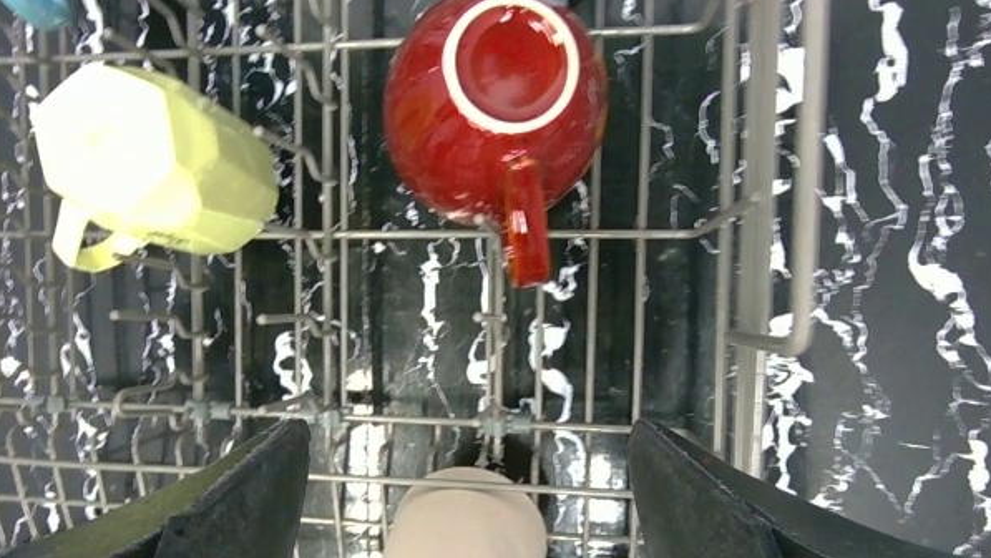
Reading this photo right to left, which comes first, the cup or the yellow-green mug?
the cup
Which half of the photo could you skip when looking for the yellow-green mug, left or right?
right
